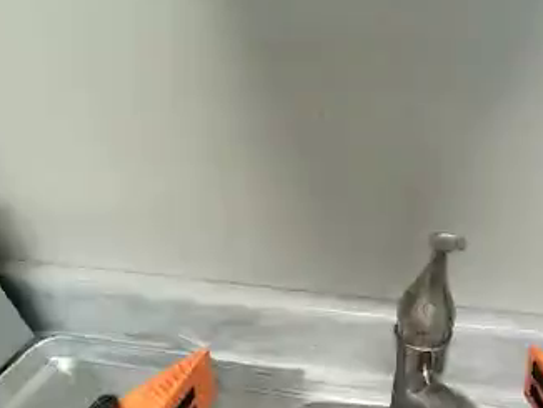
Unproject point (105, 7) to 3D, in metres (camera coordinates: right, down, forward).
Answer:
(-0.126, -0.153, 0.384)

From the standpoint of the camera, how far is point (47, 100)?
0.452 m

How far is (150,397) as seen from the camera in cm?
14.6

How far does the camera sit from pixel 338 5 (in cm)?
31.5

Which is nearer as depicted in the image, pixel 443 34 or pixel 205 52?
pixel 443 34

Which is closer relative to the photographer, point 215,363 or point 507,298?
point 507,298

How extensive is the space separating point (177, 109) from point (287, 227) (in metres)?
0.146

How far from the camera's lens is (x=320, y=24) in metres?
0.326

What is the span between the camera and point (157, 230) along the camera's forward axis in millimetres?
490

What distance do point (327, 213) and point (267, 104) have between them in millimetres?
114

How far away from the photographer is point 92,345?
0.546 m

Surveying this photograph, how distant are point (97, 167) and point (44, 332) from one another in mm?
277

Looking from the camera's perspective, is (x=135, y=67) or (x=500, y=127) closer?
(x=500, y=127)

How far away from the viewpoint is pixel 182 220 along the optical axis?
470mm

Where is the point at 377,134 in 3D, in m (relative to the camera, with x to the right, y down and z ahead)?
(0.091, -0.060, 0.346)

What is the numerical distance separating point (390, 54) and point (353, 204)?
13.5 cm

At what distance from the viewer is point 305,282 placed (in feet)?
1.484
